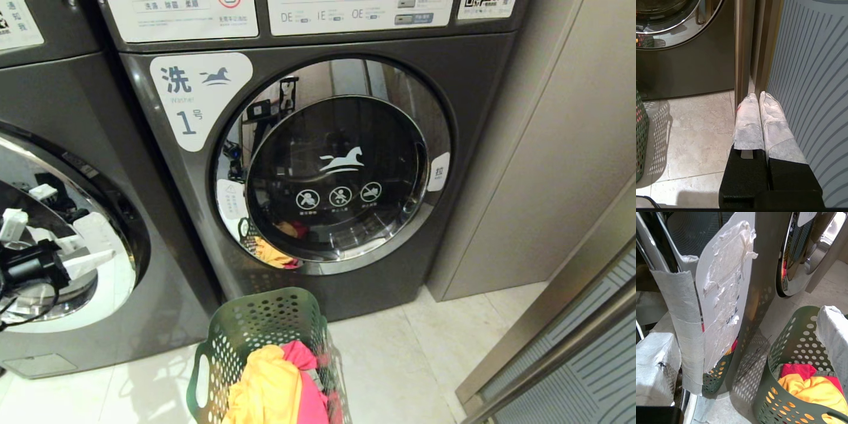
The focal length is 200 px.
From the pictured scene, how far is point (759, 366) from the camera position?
61.8cm

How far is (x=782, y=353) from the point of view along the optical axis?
2.039 feet

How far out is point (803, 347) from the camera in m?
0.58

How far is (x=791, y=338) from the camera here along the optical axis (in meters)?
0.58

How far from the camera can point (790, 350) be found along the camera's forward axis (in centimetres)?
60.4
